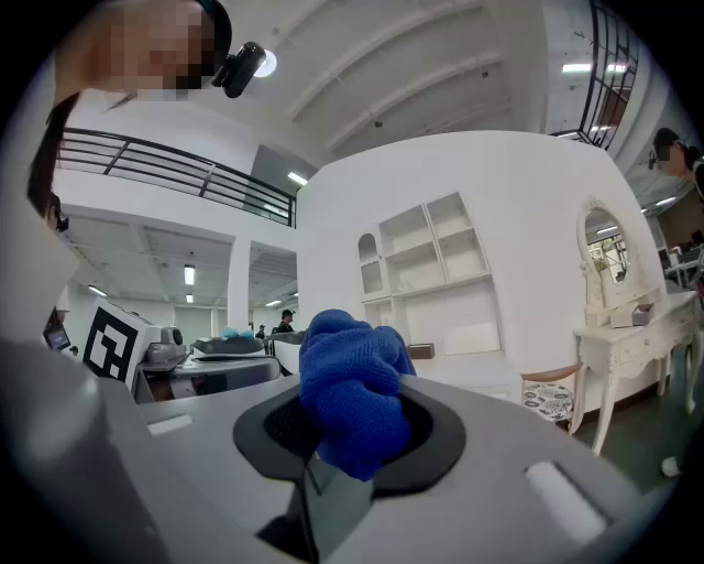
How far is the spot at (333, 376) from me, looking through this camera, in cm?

~6.7 cm.

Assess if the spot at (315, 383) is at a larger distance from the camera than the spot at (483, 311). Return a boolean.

False

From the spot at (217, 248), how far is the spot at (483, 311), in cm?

~334.2 cm.

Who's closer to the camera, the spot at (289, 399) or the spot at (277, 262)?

The spot at (289, 399).

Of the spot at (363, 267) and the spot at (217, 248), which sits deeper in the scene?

The spot at (217, 248).

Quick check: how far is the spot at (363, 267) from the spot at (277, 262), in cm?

~212.7 cm.

